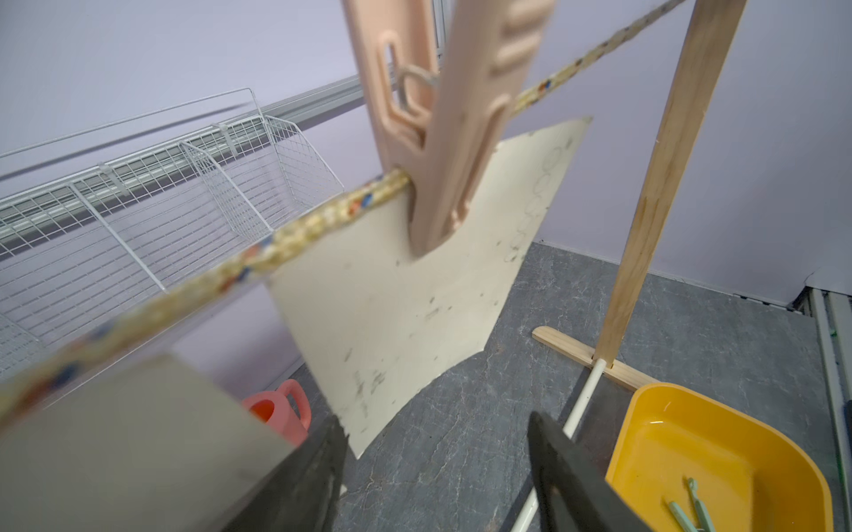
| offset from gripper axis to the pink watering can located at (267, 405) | left by 21cm, down by 25cm |
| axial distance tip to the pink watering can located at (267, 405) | 21cm |
